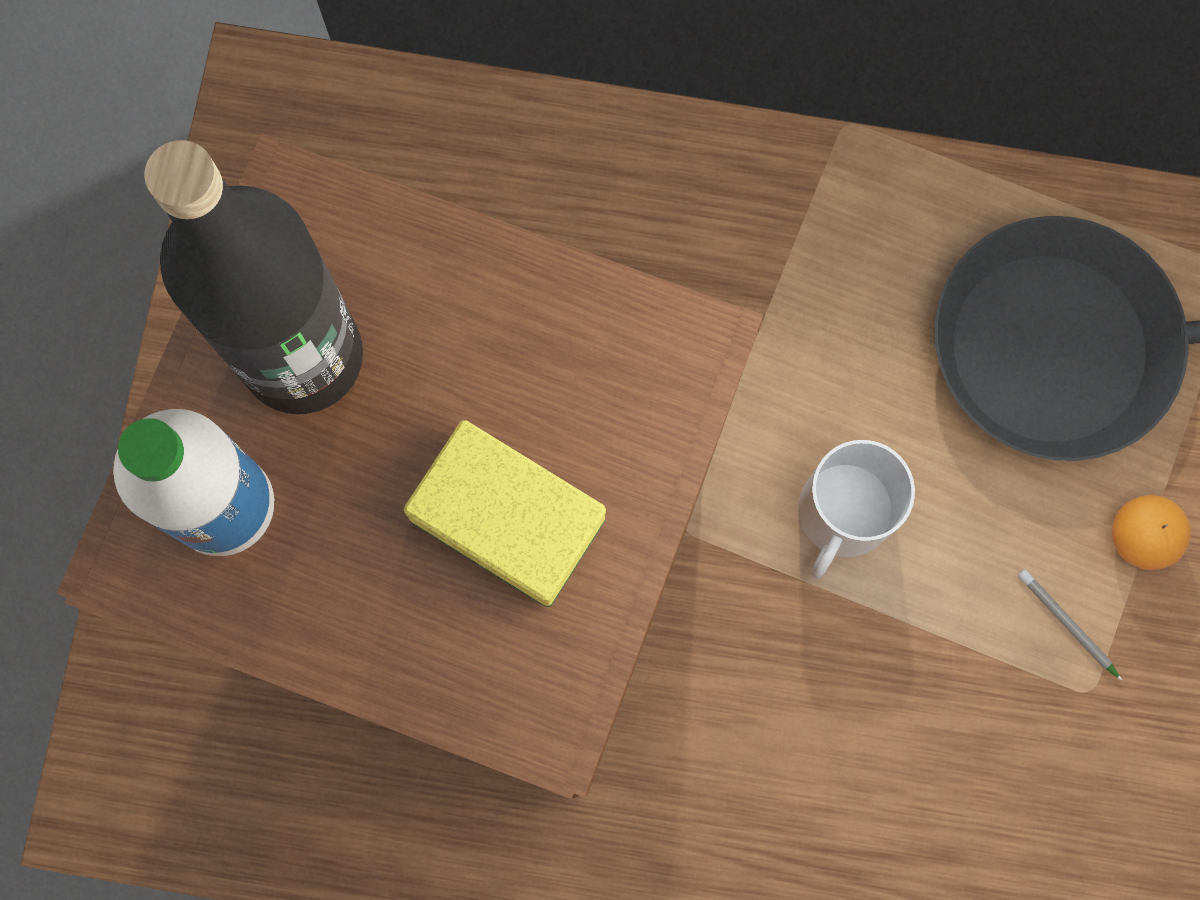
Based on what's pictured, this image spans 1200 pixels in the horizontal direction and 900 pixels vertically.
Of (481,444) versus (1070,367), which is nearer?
(481,444)

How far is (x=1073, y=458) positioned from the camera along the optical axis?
5.011 feet

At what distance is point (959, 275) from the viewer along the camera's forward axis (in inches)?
61.93

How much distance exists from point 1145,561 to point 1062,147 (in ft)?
2.734

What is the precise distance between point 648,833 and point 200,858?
0.408 metres

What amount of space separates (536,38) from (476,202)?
0.562 meters

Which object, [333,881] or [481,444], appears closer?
[481,444]

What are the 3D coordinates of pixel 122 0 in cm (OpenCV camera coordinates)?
(-67.7, -63.7, 233.1)

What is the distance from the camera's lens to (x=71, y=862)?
1495 mm

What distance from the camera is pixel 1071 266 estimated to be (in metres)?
1.608

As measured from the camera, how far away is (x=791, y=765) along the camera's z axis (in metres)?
1.515

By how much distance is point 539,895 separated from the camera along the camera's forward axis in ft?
4.890

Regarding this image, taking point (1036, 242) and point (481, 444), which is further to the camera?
point (1036, 242)

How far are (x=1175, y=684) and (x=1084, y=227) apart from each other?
44.0 centimetres

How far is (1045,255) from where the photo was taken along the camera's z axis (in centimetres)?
160.9

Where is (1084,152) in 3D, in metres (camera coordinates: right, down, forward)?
(0.639, -0.392, 2.168)

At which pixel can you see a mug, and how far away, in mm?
(855, 500), 1560 mm

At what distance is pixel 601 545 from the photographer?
98.1 centimetres
